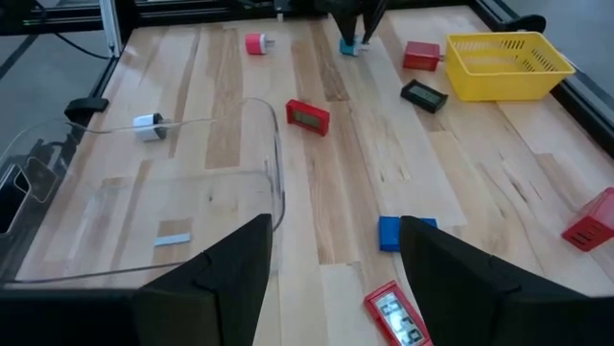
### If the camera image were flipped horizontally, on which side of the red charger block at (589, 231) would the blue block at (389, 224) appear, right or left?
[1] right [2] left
1

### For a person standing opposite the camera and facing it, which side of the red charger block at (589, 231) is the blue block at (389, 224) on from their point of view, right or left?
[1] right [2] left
1

